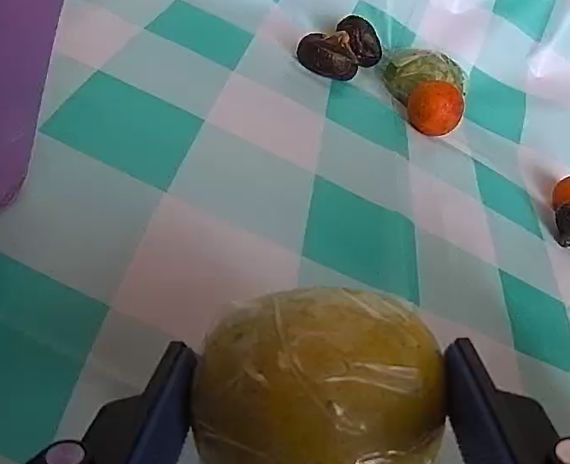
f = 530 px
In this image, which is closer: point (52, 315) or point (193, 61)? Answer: Point (52, 315).
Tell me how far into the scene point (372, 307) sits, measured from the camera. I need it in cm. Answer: Around 11.5 cm.
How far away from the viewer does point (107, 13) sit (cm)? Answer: Around 26.8 cm.
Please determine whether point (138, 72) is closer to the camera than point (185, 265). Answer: No.
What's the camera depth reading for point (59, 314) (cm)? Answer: Around 14.4 cm.
